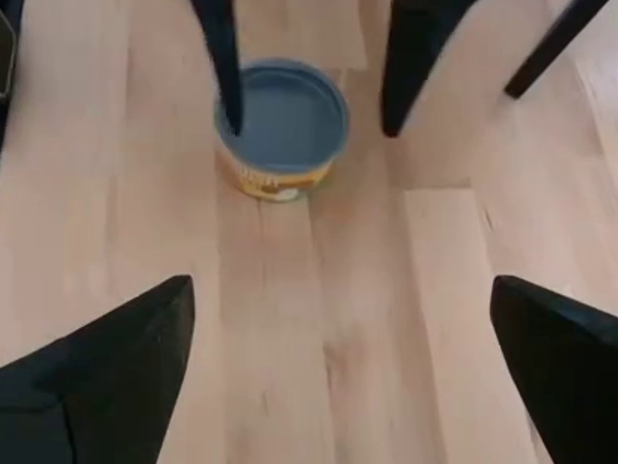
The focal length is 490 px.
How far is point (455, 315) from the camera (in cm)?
24.0
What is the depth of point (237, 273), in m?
0.231
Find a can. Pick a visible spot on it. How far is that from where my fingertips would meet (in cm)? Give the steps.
Where the fingertips would meet: pixel (350, 293), depth ~ 10.9 cm
Can: pixel (275, 158), depth ~ 22.6 cm
Forward = object depth - fingertip depth = 22.6 - 10.9 = 11.7 cm
Right of the fingertips ~ -2.3 cm
Down from the fingertips ~ -4.2 cm
Straight-line distance = sqrt(forward**2 + right**2 + down**2) = sqrt(11.7**2 + (-2.3)**2 + (-4.2)**2) = 12.6 cm
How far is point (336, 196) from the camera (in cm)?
25.5
